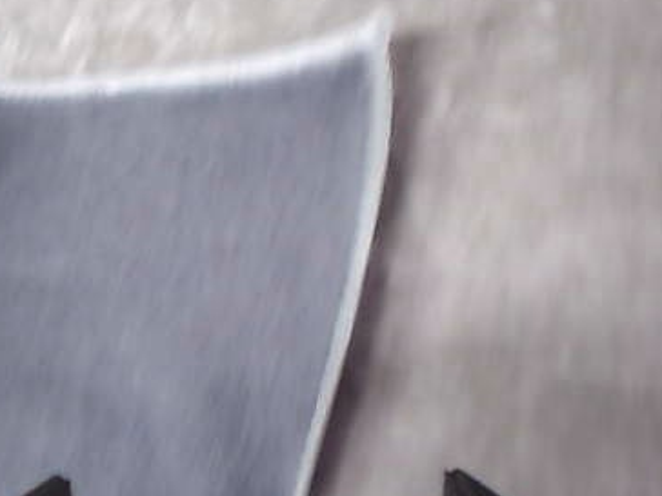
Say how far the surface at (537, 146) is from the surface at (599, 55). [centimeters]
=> 2.2 cm
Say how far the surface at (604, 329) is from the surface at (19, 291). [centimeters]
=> 20.9 cm
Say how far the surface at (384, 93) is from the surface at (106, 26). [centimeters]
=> 14.2 cm
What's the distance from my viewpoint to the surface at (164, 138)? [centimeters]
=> 26.7 cm
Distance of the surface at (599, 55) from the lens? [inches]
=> 7.3 in
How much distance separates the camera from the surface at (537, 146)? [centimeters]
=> 18.6 cm
